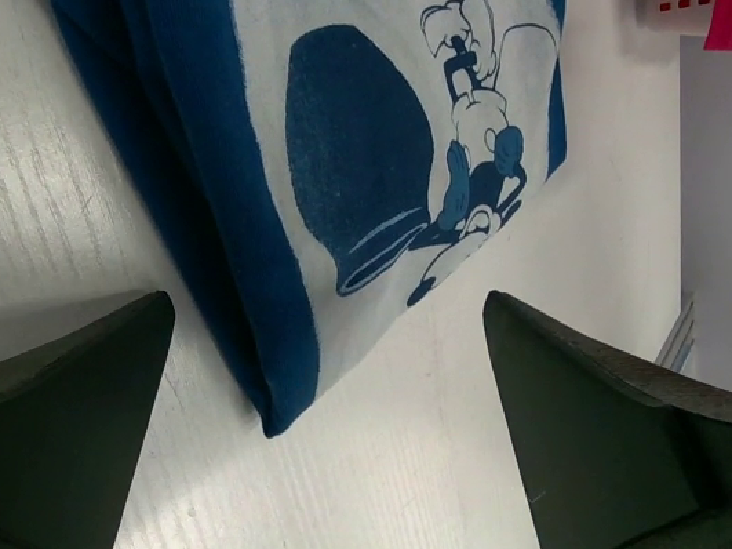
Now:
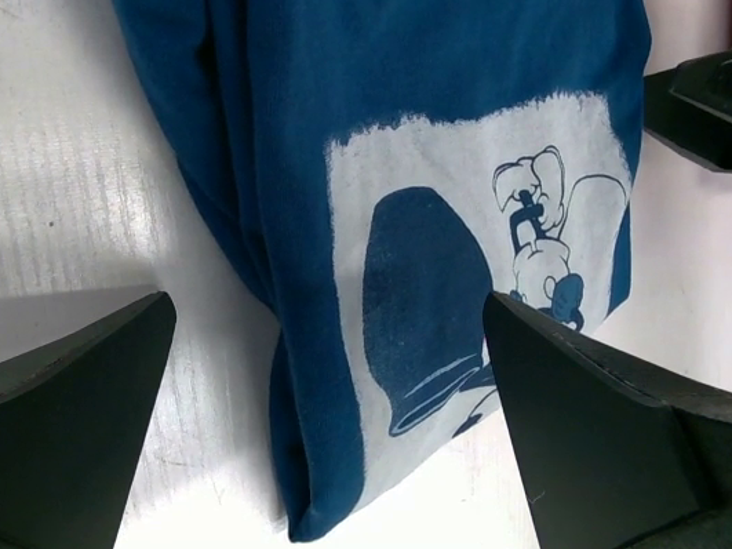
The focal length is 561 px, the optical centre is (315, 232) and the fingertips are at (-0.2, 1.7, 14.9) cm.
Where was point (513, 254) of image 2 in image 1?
[450, 103]
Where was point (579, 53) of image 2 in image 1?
out of view
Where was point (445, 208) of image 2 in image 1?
[372, 49]
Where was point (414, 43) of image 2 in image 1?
out of view
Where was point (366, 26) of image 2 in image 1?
out of view
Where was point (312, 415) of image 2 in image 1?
[250, 275]
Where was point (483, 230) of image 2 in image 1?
[416, 74]
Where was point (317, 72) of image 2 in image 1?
out of view
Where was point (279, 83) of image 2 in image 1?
out of view
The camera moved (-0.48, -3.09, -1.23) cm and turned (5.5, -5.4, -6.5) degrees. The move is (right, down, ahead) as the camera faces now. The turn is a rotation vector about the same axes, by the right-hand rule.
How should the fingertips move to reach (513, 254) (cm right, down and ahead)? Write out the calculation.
Match in image 1: (450, 103)
Lens distortion: small
Corrected for the turn = (450, 103) rotated by (-5.5, 5.4, 6.5) degrees = (516, 175)
Parallax in y = 175 - 254 = -79 px
Pixels from centre = 175 - 232 = -57 px
Depth = (focal length * move down - pixels from centre * move ahead) / parallax = (561 * (-3.09) - (-57) * (-1.23)) / (-79) = (-1733.49 - 70.11) / (-79) = -1803.6 / (-79) = 22.8 cm
Right of the camera ~ 8.2 cm
Down from the camera ~ 0.9 cm
From the fingertips = (right, down, depth) - fingertips = (8.2, 0.9, 22.8) - (-0.2, 1.7, 14.9) = (8.4, -0.8, 7.9) cm
Would closing now pinch that exact spot? no
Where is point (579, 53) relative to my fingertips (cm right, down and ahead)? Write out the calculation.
Match in image 1: out of view, so can't triangulate
Depth ~ 25.0 cm
Right of the camera ~ 12.0 cm
Down from the camera ~ -8.1 cm
From the fingertips = (right, down, depth) - fingertips = (12.0, -8.1, 25.0) - (-0.2, 1.7, 14.9) = (12.2, -9.8, 10.1) cm
Would closing now pinch that exact spot? no
